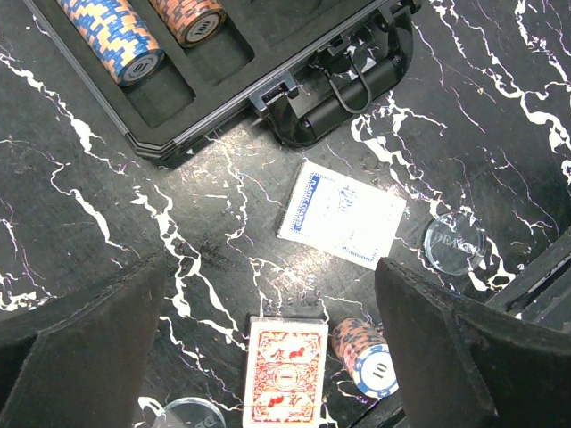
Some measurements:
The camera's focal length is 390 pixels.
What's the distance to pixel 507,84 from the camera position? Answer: 367 mm
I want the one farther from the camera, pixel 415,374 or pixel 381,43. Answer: pixel 381,43
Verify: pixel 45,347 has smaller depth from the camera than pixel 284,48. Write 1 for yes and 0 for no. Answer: 1
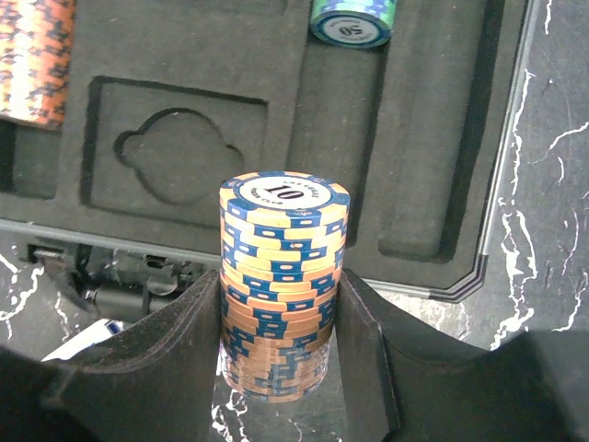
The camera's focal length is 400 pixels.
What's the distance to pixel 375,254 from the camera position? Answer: 202 mm
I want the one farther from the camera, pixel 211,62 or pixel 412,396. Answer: pixel 211,62
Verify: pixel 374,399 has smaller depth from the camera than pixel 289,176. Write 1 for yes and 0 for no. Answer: 1
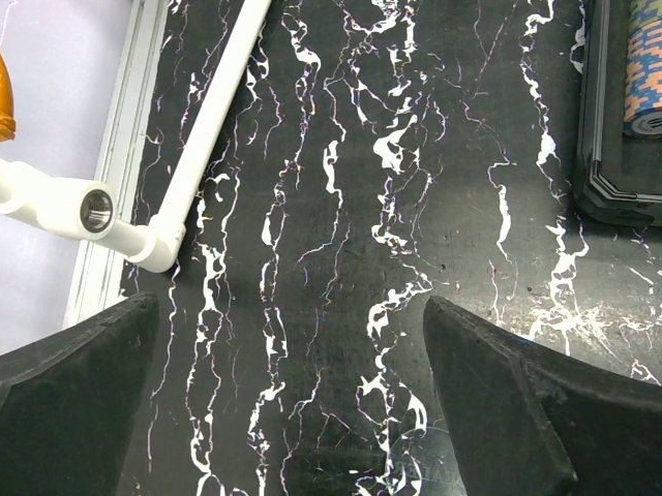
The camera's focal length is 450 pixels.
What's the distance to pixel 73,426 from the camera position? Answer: 90 mm
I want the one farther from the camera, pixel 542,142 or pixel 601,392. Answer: pixel 542,142
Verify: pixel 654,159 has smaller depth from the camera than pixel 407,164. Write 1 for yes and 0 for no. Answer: 1
